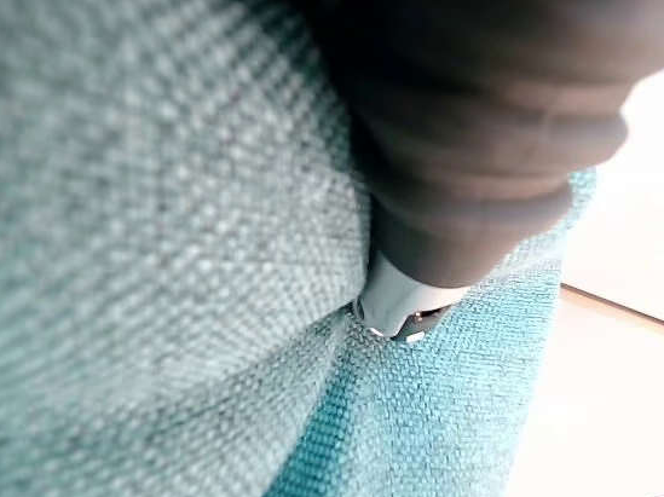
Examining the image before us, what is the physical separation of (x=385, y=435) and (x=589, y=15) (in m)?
0.086

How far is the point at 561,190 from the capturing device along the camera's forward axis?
0.065 metres

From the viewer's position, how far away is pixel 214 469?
6.7cm

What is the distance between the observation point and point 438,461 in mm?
93

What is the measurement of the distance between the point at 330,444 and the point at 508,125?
0.075 meters

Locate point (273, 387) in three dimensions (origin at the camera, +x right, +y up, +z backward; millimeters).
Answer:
(-12, -30, -78)

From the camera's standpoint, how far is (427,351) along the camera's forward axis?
4.09 inches

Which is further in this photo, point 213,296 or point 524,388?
point 524,388

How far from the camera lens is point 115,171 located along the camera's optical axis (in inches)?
1.81

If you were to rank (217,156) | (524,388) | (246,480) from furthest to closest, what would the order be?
(524,388) → (246,480) → (217,156)

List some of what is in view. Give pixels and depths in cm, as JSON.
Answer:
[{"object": "silver digit", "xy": [402, 310], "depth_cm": 8.2}]

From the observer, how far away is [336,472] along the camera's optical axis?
8.3 centimetres

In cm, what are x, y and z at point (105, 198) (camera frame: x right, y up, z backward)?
(-2.8, 0.6, -4.6)

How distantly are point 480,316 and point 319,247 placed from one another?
0.069 m

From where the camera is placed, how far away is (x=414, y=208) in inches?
2.64

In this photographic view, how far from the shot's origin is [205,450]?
0.215 feet

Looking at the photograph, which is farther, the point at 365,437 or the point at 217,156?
the point at 365,437

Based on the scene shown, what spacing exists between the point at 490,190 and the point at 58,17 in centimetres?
6.1
